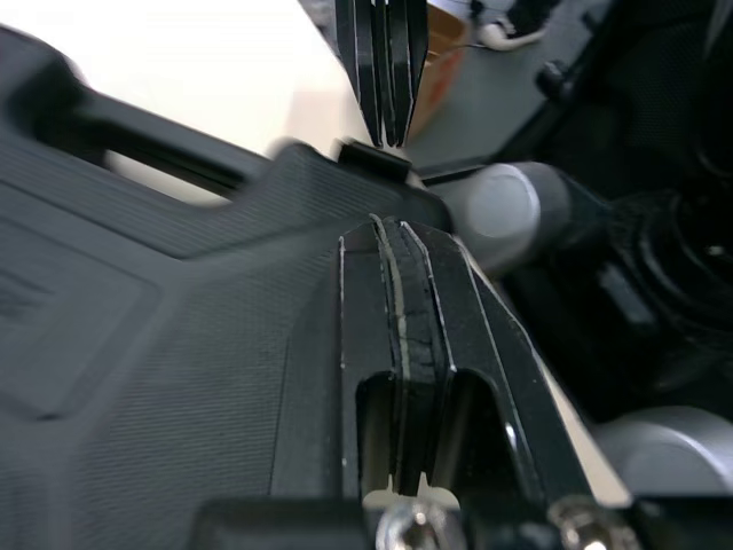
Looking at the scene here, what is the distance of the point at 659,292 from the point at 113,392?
32.6cm

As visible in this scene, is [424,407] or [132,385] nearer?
[424,407]

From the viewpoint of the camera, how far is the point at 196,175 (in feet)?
0.595

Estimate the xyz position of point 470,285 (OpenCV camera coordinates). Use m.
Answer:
(0.016, 0.002, 0.069)

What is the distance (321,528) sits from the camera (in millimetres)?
51

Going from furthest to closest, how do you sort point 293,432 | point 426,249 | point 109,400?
point 109,400 > point 426,249 > point 293,432

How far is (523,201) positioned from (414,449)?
35.8cm

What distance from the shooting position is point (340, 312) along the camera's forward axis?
0.210ft

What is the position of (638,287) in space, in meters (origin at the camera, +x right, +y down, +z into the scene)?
(0.193, 0.009, 0.317)

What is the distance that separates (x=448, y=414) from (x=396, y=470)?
0.013 meters

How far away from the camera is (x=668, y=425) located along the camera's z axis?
0.960 ft

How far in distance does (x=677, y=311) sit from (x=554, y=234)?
0.115 metres

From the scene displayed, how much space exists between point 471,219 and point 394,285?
0.370m

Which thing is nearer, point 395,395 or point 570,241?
point 395,395

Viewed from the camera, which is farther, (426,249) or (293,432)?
(426,249)

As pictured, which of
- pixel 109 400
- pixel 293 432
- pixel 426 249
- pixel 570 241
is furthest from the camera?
pixel 570 241

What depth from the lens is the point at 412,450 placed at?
63 millimetres

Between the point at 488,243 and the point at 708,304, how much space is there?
17.3 cm

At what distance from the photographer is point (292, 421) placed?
0.180ft

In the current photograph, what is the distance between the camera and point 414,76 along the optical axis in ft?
0.509

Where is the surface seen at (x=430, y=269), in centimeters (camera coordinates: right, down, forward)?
(1.0, -0.1, 7.1)

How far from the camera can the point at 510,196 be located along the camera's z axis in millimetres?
396

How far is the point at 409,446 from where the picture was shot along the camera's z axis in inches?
2.47
